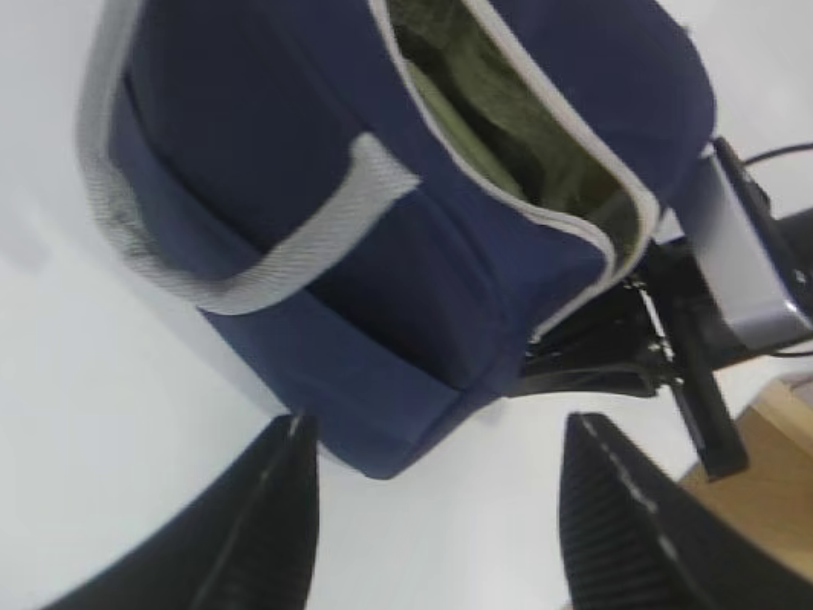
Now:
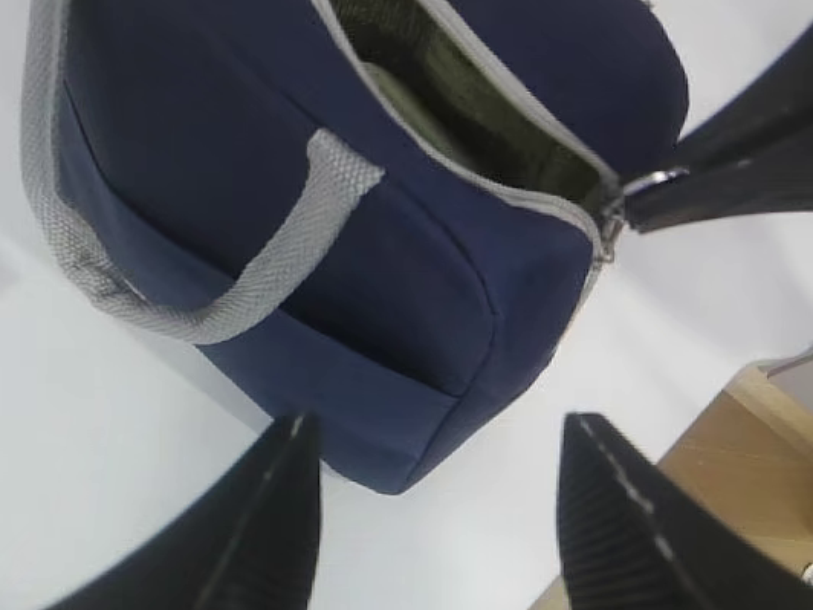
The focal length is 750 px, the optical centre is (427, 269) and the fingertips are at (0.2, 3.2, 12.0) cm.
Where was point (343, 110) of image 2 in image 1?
[388, 117]
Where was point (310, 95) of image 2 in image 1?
[360, 99]
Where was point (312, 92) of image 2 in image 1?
[362, 96]
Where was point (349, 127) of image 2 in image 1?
[392, 133]
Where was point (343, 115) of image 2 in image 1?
[387, 121]
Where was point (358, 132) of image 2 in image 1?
[400, 139]
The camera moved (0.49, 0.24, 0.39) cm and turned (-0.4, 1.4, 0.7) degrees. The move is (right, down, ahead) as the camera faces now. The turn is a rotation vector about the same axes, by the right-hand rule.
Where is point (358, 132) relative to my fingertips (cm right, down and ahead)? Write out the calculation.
Match in image 1: (400, 139)
Lens distortion: small
Corrected for the turn = (400, 139) rotated by (0.4, -1.4, -0.7) degrees = (380, 134)
Parallax in x = 380 - 358 = 22 px
Pixels from centre = 380 - 427 = -47 px
Depth = (focal length · move right - pixels from centre · move ahead) / parallax = (750 · 0.49 - (-47) · 0.39) / 22 = (367.5 - (-18.33)) / 22 = 385.83 / 22 = 17.5 cm
Right of the camera = (x - centre x) · depth / focal length = (358 - 427) · 17.5 / 750 = -1.6 cm
Down from the camera = (y - centre y) · depth / focal length = (132 - 269) · 17.5 / 750 = -3.2 cm
Offset = (right, down, depth) - fingertips = (-1.6, -3.2, 17.5) - (0.2, 3.2, 12.0) = (-1.8, -6.4, 5.5) cm
Between the fingers? no
